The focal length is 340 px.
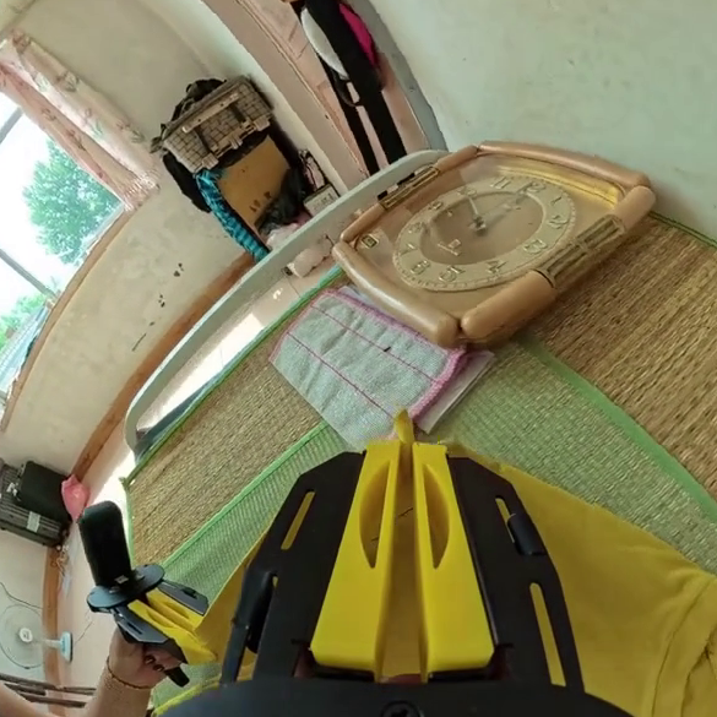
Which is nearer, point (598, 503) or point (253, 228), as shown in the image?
point (598, 503)

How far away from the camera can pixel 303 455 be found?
0.58 m

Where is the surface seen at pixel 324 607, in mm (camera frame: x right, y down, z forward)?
(-8, 49, 57)

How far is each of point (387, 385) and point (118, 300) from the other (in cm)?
333.0

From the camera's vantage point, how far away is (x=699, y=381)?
11.73 inches

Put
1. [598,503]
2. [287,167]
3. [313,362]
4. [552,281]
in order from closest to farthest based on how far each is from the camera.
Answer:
[598,503], [552,281], [313,362], [287,167]

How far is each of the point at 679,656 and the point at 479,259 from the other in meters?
0.60

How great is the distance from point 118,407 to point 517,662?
4116 mm

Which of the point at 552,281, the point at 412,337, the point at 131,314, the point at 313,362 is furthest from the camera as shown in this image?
the point at 131,314

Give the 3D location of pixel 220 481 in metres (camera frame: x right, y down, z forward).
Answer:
(-0.298, 0.240, 0.662)

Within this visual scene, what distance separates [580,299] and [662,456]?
26.8cm

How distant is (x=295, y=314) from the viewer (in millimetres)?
816

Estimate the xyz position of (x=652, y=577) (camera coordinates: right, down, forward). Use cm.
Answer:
(29.8, 20.1, 21.0)

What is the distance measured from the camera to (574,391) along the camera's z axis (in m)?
0.39

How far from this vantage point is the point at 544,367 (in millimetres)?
434

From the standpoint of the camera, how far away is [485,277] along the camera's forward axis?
1.626 ft

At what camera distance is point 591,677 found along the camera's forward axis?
0.18 metres

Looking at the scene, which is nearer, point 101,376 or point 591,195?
point 591,195

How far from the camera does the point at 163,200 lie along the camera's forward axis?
2.62m

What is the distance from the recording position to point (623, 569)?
0.23m

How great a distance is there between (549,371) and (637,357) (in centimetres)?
12.6

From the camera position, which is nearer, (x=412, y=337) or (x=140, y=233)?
(x=412, y=337)

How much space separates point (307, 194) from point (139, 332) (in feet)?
6.91
